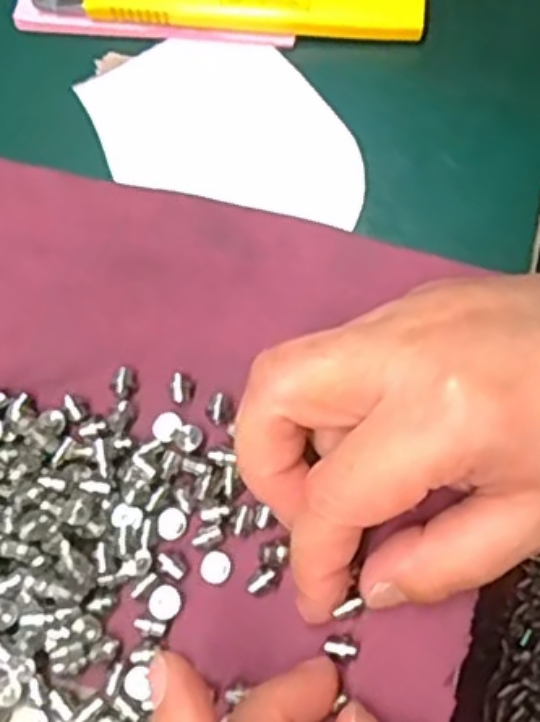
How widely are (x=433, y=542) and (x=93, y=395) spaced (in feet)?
0.361

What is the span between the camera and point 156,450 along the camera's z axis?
26.6 centimetres

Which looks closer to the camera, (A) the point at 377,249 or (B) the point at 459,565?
(B) the point at 459,565

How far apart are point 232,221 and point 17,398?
8.4 cm

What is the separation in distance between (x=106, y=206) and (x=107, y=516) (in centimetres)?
9.7

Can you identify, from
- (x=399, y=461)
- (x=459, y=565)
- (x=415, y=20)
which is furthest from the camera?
(x=415, y=20)

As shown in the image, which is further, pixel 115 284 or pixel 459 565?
pixel 115 284

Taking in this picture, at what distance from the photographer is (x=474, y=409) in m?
0.208

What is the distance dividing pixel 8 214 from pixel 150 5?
0.272ft

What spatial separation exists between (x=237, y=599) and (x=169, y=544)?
2.5 cm

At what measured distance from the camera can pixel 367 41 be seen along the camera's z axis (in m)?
0.296

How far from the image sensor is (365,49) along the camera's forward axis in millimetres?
297

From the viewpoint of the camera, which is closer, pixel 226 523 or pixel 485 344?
pixel 485 344

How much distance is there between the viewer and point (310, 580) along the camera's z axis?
0.236 meters

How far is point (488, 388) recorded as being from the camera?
8.23 inches

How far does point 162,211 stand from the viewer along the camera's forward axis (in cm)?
28.5

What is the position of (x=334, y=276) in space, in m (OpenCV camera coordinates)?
(0.020, -0.026, 0.277)

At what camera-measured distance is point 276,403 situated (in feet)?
0.741

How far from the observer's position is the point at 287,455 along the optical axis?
0.236 metres

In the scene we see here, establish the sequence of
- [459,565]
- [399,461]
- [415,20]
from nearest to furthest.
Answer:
1. [399,461]
2. [459,565]
3. [415,20]

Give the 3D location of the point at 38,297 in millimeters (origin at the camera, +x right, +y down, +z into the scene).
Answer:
(-72, -20, 283)

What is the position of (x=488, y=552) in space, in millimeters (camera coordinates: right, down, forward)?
(56, 49, 232)

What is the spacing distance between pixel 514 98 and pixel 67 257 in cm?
15.4
